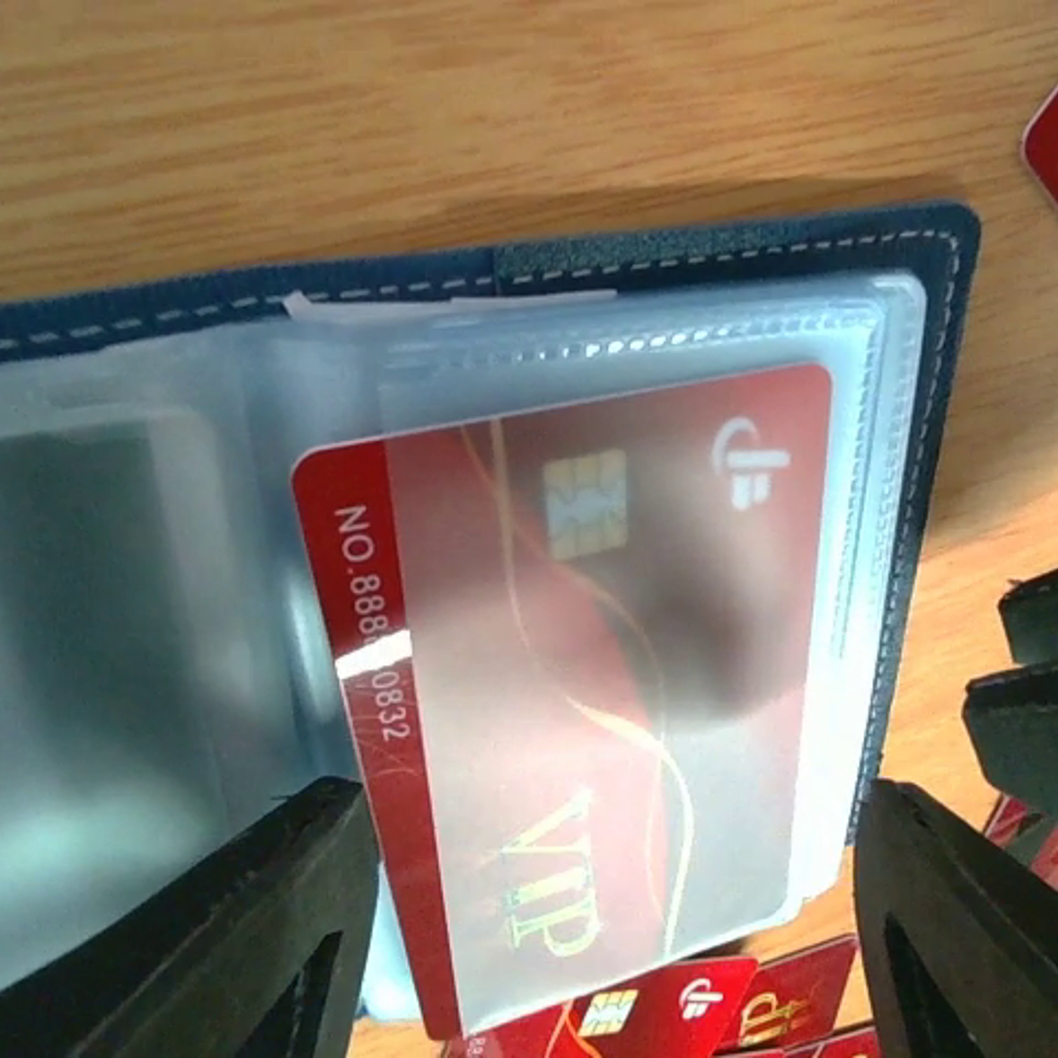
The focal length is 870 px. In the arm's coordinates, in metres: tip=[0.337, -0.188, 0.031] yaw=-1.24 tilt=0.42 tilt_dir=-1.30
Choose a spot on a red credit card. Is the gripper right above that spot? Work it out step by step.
Red credit card: pixel (796, 992)
Going straight down, the gripper lands at: (595, 791)
Gap right in the image ~ 0.049 m
Gap up in the image ~ -0.086 m
Image right, in the arm's axes = (cos(yaw), sin(yaw)) = (cos(-1.24), sin(-1.24)) = (0.325, -0.946)
Image up, in the arm's axes = (-sin(yaw), cos(yaw)) = (0.946, 0.325)
Move = gap right * image right + gap up * image up = 0.049 * (0.325, -0.946) + (-0.086) * (0.946, 0.325) = (-0.065, -0.074) m
New position = tip + move = (0.337, -0.188) + (-0.065, -0.074) = (0.272, -0.262) m
Distance to move = sqrt((-0.065)**2 + (-0.074)**2) = 0.098 m
Lined up (within 0.02 m)? 0.098 >= 0.02, so no
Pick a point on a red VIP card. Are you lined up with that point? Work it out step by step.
Red VIP card: pixel (589, 649)
Going straight down, the gripper lands at: (595, 791)
Gap right in the image ~ 0.000 m
Gap up in the image ~ 0.020 m
Image right, in the arm's axes = (cos(yaw), sin(yaw)) = (cos(-1.24), sin(-1.24)) = (0.325, -0.946)
Image up, in the arm's axes = (-sin(yaw), cos(yaw)) = (0.946, 0.325)
Move = gap right * image right + gap up * image up = 0.000 * (0.325, -0.946) + 0.020 * (0.946, 0.325) = (0.019, 0.007) m
New position = tip + move = (0.337, -0.188) + (0.019, 0.007) = (0.356, -0.181) m
Distance to move = sqrt(0.019**2 + 0.007**2) = 0.02025 m
Lined up (within 0.02 m)? 0.02025 >= 0.02, so no
